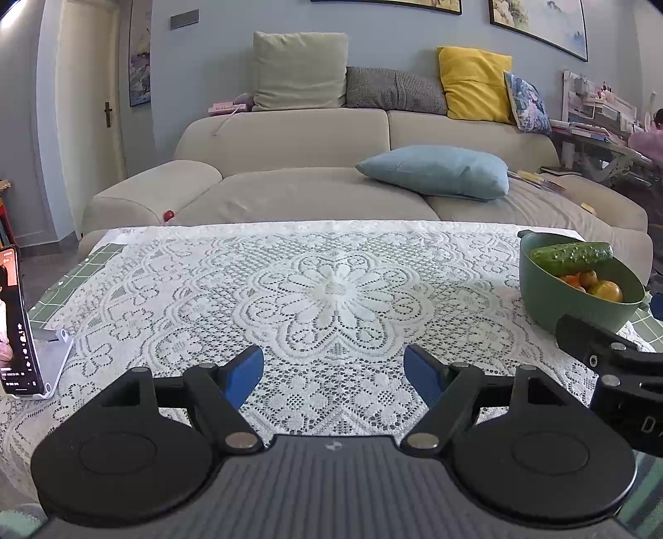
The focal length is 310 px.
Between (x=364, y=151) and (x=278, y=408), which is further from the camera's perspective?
(x=364, y=151)

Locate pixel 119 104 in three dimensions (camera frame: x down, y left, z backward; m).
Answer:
(-1.628, 2.012, -2.049)

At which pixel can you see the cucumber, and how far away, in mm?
(572,257), 300 mm

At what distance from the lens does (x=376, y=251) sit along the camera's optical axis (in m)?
0.52

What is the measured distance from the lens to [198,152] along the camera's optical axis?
1.24 meters

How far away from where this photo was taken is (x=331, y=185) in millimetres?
865

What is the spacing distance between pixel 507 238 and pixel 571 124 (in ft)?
4.20

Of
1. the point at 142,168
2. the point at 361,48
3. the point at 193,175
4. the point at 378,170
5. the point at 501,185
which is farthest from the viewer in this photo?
the point at 142,168

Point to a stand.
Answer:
(54, 356)

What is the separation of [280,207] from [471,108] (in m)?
1.13

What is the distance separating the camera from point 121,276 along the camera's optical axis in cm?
44.5

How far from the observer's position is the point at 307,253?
51.2 cm

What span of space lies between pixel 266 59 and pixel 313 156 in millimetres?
539

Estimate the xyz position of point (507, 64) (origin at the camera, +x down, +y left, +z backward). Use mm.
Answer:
(-1125, -920, -1152)

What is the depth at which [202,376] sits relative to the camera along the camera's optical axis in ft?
0.28

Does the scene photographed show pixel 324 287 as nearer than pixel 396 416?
No

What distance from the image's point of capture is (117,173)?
234.6 centimetres

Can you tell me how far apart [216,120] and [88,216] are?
0.79 metres

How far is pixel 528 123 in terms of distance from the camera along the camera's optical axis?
3.921ft
